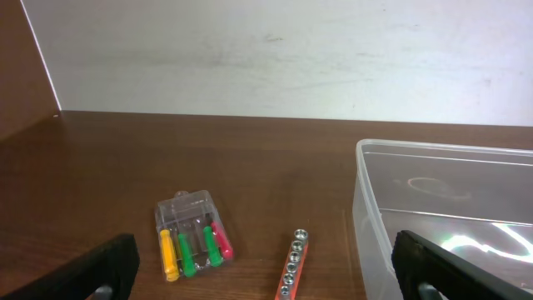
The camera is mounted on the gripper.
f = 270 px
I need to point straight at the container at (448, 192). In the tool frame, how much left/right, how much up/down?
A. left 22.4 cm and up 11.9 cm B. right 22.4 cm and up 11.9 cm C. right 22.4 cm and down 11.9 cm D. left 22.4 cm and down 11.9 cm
C.

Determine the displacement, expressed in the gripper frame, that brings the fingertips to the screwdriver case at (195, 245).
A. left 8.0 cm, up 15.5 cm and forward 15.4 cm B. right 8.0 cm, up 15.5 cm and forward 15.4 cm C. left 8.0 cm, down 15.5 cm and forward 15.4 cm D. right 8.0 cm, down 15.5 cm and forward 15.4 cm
C.

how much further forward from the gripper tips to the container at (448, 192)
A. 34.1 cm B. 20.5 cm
B.

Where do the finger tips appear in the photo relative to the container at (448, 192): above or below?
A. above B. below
B.

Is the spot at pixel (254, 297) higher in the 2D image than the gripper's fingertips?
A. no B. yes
A.

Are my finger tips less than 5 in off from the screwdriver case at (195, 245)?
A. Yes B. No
B.

